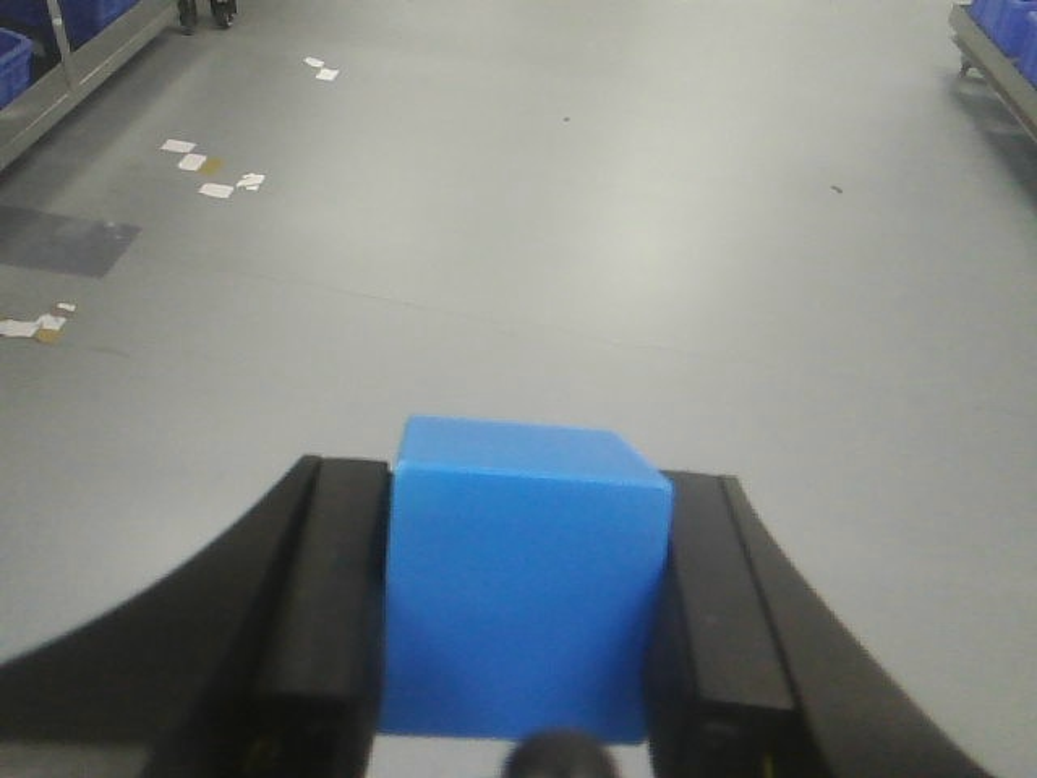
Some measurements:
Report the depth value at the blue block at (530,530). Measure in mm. 102 mm
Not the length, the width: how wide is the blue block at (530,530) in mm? 35 mm
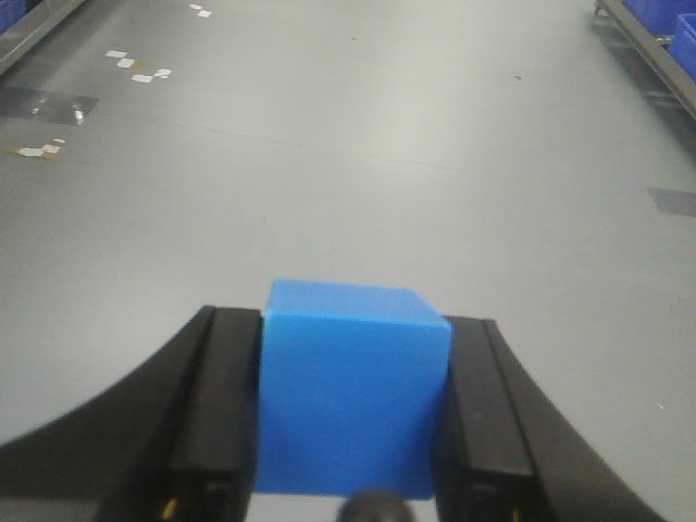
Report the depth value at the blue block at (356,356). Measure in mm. 101 mm
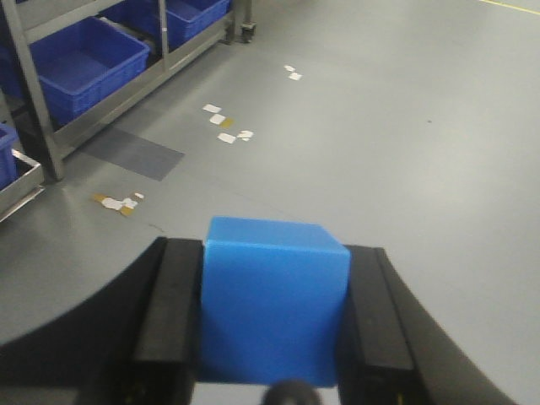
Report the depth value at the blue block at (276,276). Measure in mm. 101 mm
